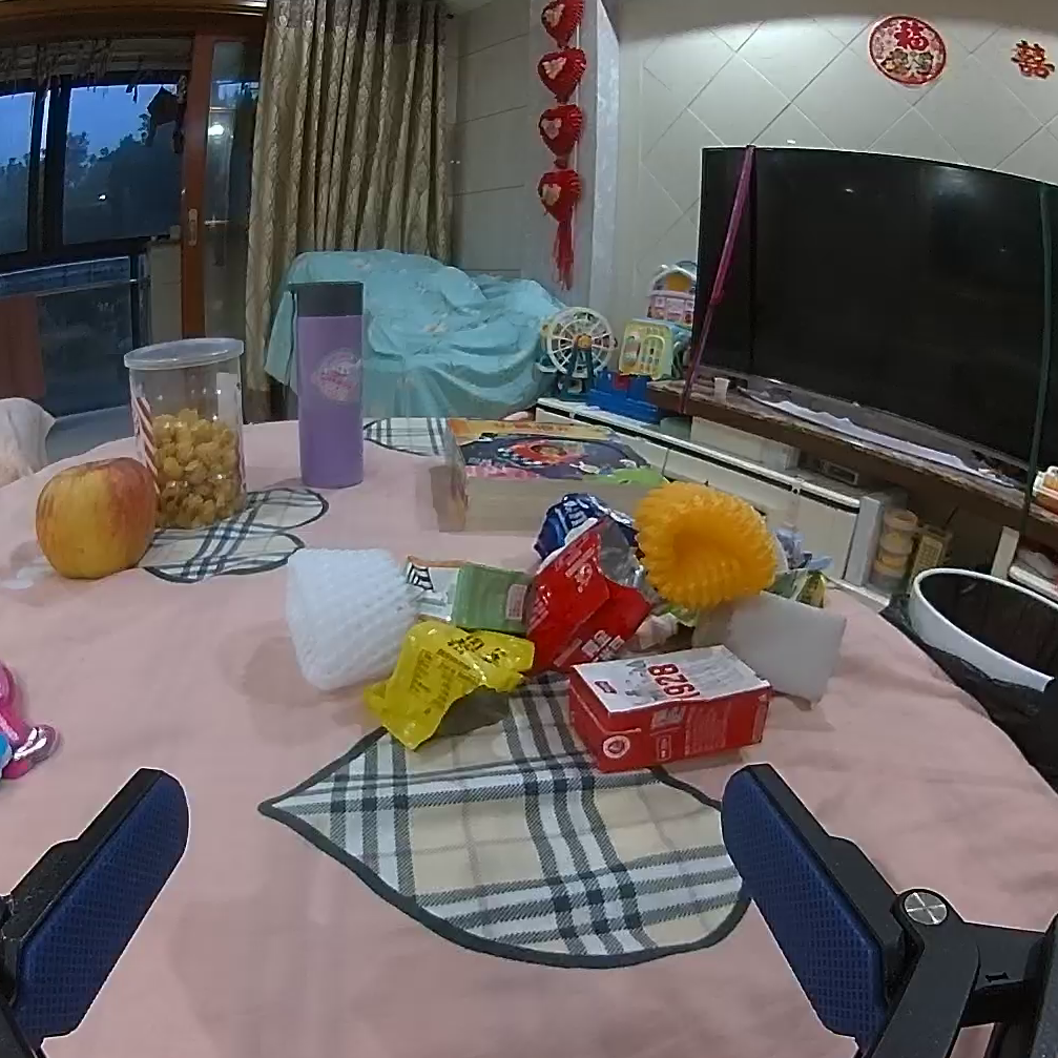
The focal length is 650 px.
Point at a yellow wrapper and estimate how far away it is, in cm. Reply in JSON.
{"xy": [443, 676], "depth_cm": 26.9}
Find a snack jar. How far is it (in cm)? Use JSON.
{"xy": [188, 448], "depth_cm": 48.0}
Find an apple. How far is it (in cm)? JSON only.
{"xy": [97, 531], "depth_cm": 37.9}
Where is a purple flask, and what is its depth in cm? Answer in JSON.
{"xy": [330, 382], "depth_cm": 55.1}
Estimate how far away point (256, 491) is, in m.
0.572
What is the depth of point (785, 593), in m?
0.372
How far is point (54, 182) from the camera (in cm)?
263.1
